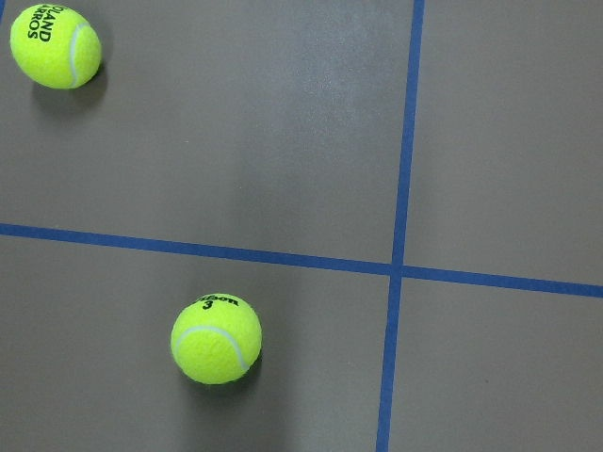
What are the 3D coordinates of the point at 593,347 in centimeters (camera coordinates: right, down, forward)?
(24.7, 10.5, 36.6)

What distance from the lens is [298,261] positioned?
15.01 inches

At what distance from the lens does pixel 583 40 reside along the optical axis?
0.400m

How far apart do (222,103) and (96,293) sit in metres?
0.204

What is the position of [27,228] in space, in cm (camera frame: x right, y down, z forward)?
(-24.6, 0.4, 39.0)

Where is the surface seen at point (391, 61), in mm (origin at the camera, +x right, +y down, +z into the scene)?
(83, -151, 402)

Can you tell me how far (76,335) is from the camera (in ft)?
1.237

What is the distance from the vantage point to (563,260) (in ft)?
1.234

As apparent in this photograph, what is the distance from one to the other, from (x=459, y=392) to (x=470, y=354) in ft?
0.107

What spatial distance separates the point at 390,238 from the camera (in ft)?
1.252

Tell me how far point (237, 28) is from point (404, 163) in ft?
0.661

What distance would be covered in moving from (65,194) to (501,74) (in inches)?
16.23

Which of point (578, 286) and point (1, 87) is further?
point (1, 87)

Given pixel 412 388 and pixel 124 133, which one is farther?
pixel 124 133

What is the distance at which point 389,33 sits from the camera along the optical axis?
406 millimetres

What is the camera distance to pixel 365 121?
1.298 feet

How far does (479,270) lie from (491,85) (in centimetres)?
17.0

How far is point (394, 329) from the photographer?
14.65 inches

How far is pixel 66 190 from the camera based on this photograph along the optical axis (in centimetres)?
39.4

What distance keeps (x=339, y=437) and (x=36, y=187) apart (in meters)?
0.347

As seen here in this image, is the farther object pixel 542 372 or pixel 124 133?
pixel 124 133
